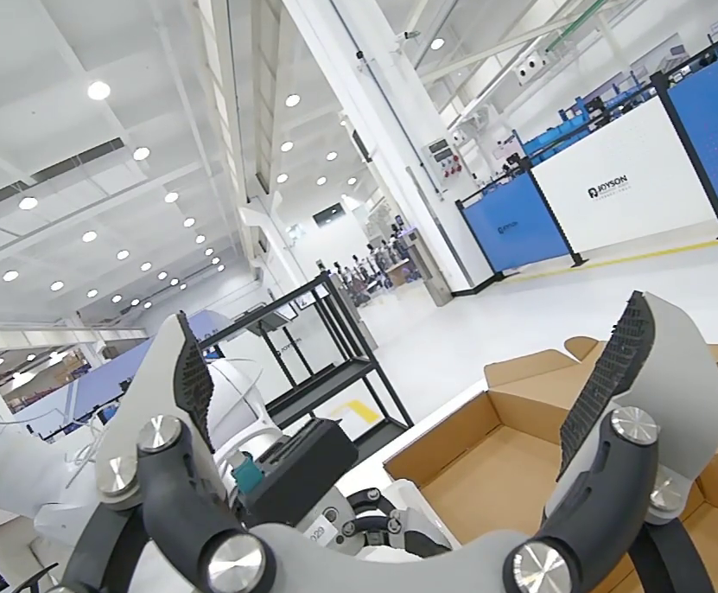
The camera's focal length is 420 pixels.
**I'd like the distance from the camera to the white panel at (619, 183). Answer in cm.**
roughly 260.9 cm

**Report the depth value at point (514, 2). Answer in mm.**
roughly 4723 mm

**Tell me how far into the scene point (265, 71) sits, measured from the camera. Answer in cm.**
roughly 438.0 cm

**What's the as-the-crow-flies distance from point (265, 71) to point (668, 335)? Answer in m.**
roughly 5.013 m

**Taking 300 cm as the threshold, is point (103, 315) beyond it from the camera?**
yes

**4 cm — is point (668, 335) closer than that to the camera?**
no

